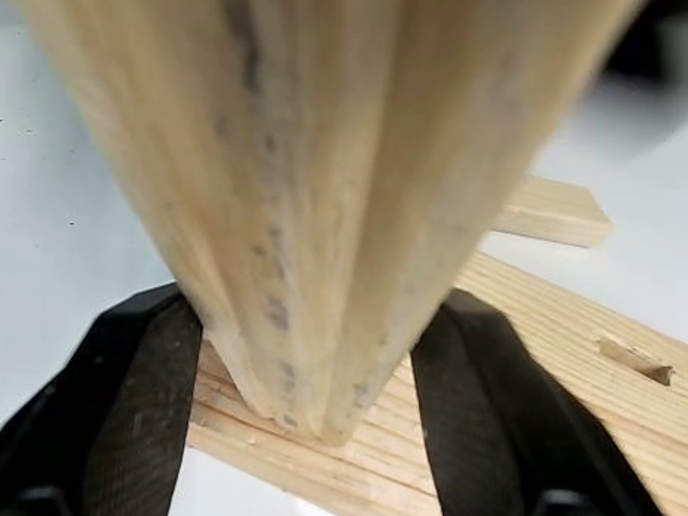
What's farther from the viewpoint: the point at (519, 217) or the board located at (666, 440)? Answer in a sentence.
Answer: Comparing the board located at (666, 440) and the point at (519, 217), the more distant object is the point at (519, 217).
